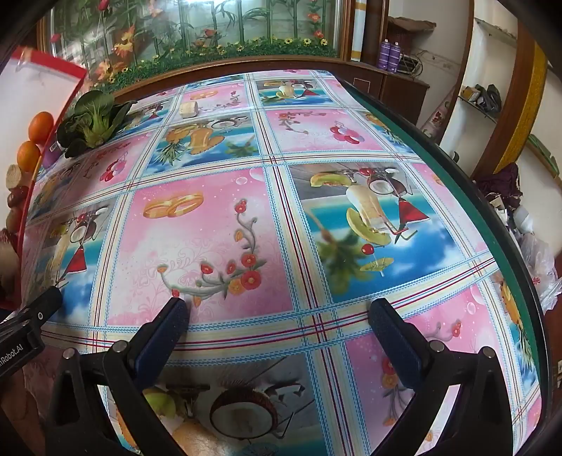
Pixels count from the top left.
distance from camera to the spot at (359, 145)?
I'd say 22.2 cm.

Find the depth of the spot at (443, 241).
Depth: 14.1 cm.

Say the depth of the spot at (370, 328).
Its depth is about 10.6 cm.

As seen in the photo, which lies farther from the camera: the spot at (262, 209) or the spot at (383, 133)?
That would be the spot at (383, 133).

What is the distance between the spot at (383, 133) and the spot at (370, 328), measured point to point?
It comes to 25.7 cm.

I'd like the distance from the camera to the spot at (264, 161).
19.5 cm, roughly.

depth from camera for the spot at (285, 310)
The spot at (285, 310) sits about 11.4 cm away.

